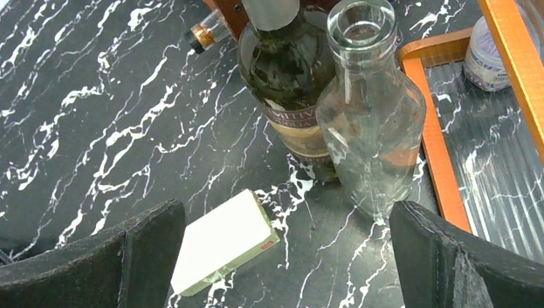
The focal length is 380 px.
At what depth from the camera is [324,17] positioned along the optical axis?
0.232 metres

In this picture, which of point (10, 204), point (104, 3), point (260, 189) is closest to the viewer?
point (260, 189)

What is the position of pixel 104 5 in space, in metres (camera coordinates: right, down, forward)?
(-0.254, -0.226, 0.606)

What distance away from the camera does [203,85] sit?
497 millimetres

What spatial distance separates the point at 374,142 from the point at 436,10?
1.036 ft

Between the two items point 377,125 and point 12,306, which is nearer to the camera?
point 12,306

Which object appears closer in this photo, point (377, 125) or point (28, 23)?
point (377, 125)

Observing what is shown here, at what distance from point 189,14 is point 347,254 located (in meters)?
0.395

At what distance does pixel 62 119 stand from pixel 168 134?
169 mm

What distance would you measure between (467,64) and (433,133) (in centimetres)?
8.1

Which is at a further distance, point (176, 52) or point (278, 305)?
point (176, 52)

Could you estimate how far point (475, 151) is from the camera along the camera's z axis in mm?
368

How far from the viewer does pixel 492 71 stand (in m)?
0.339

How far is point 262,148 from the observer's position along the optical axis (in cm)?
44.0

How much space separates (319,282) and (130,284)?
29.1 centimetres

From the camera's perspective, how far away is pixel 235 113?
1.535 ft

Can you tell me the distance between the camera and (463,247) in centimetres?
8.9

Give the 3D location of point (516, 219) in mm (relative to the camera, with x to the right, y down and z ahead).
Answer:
(231, 62, 334)

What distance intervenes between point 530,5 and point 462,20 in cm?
19.1

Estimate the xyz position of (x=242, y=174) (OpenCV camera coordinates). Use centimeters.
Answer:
(-3.3, 2.3, 43.6)

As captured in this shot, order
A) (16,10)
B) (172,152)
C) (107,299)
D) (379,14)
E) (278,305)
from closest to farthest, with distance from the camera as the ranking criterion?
(107,299), (379,14), (278,305), (172,152), (16,10)

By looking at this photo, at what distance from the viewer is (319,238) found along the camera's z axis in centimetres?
38.3

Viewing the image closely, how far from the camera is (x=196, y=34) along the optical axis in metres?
0.450
